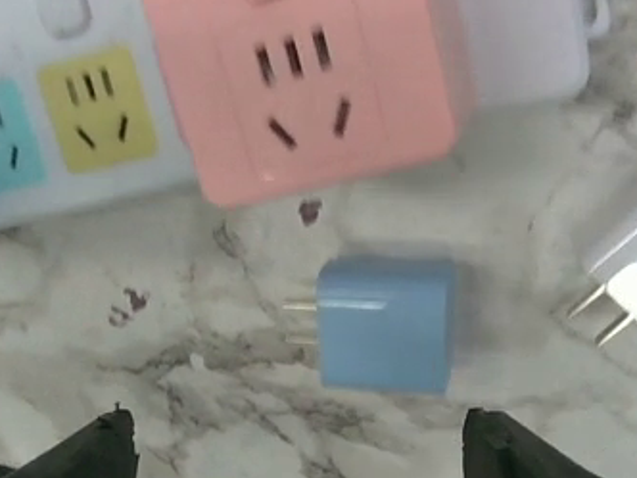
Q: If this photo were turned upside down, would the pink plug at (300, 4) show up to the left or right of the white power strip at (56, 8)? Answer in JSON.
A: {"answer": "left"}
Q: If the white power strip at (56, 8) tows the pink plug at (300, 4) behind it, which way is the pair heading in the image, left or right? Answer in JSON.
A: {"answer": "left"}
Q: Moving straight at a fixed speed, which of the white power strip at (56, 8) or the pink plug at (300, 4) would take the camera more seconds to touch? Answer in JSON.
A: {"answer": "the white power strip"}
